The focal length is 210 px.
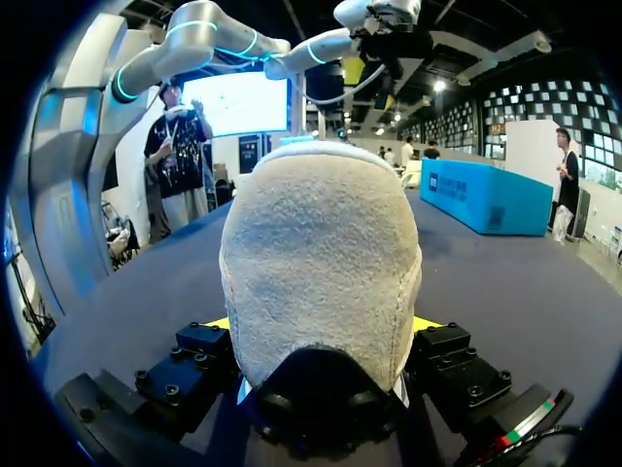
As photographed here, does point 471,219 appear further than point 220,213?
No

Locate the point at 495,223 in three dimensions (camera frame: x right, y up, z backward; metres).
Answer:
(0.352, 0.033, -0.313)

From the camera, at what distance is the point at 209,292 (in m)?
0.183

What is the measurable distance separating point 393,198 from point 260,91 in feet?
6.686

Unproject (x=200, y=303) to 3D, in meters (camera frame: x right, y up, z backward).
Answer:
(-0.121, -0.062, -0.166)

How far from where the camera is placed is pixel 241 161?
4.340 meters

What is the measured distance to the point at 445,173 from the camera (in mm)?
457

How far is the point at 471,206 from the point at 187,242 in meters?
0.567

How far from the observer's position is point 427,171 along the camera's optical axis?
57.5 centimetres

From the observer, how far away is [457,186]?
0.406 m

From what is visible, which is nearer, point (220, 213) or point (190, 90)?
point (220, 213)

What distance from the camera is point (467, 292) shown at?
173 millimetres

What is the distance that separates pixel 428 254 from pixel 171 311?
31.6cm

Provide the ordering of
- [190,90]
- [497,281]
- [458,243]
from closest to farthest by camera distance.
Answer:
[497,281]
[458,243]
[190,90]

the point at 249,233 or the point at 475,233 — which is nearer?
the point at 249,233

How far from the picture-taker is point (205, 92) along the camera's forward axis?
51.59 inches

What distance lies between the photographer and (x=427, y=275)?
0.689ft

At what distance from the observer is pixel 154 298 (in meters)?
0.160

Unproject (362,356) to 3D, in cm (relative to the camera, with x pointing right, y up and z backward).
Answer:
(1.2, -3.7, -5.6)

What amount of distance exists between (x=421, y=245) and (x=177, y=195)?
4.638 feet

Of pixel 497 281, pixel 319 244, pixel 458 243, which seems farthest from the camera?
pixel 458 243

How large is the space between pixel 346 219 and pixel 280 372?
50 millimetres

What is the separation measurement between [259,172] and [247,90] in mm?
2038
